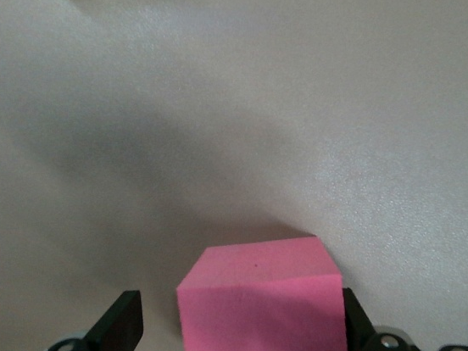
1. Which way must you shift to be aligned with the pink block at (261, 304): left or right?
right
